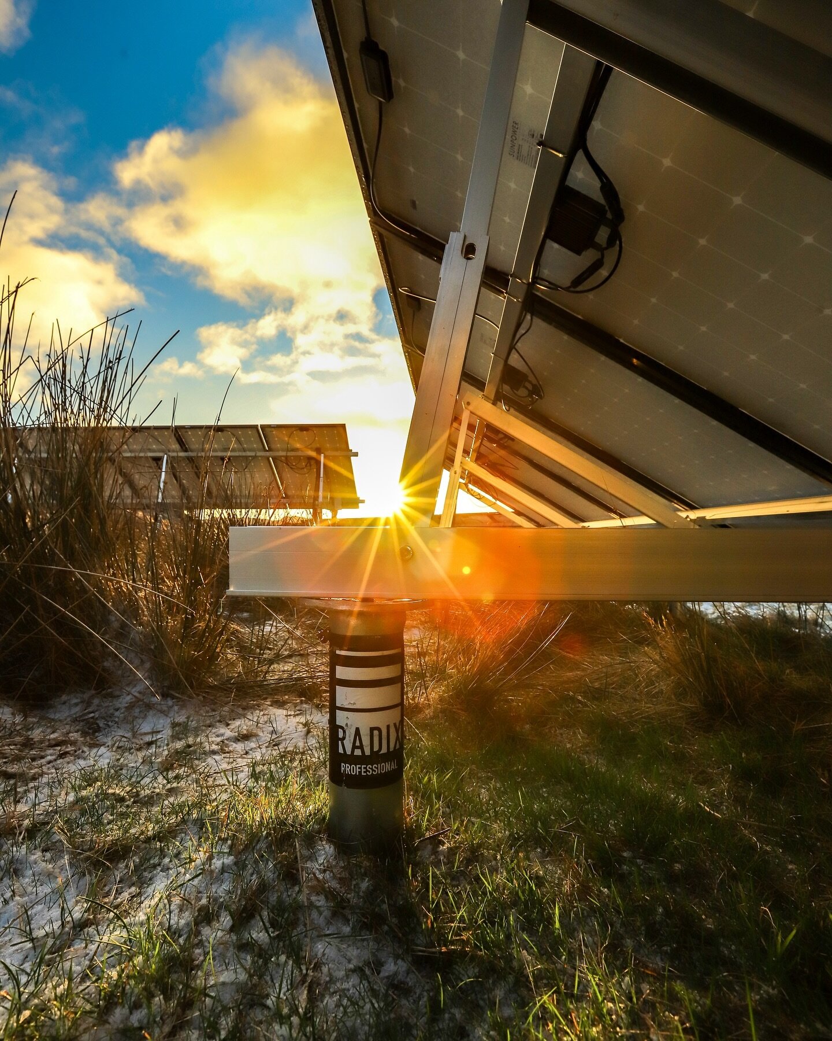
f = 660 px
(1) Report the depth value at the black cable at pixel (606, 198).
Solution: 39.8 inches from the camera.
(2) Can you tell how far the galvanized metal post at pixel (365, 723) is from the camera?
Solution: Somewhere near 26.6 inches.
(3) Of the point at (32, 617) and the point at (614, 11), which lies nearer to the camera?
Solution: That would be the point at (614, 11).
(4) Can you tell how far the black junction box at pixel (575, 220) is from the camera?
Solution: Roughly 42.0 inches.
